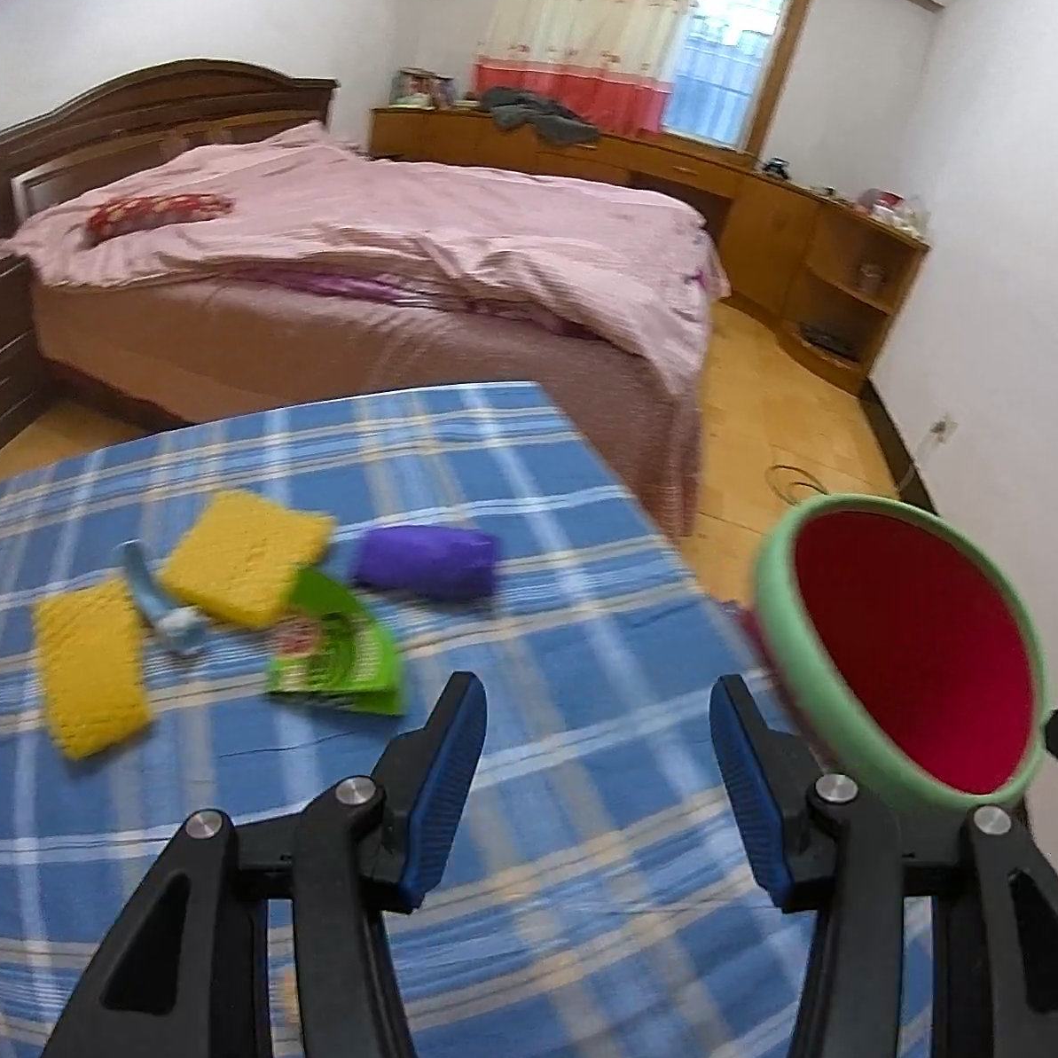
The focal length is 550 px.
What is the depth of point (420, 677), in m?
0.225
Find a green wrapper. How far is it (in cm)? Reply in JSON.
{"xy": [337, 654], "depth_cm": 21.4}
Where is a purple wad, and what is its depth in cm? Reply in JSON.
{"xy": [425, 562], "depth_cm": 24.8}
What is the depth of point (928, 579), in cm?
38.3
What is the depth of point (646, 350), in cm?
73.3
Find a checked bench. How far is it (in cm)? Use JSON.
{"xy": [521, 934], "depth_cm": 15.7}
